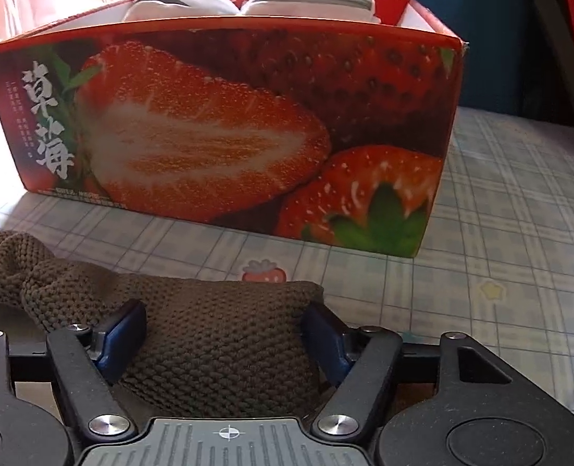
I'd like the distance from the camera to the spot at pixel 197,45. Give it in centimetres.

17.0 centimetres, roughly.

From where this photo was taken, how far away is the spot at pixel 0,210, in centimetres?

About 25.5 centimetres from the camera.

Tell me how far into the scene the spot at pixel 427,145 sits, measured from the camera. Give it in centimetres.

18.0 centimetres, roughly.

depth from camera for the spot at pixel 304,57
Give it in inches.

It's about 6.5 inches away.

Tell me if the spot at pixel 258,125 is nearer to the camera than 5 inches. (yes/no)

No

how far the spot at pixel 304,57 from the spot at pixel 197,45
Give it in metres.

~0.053 metres

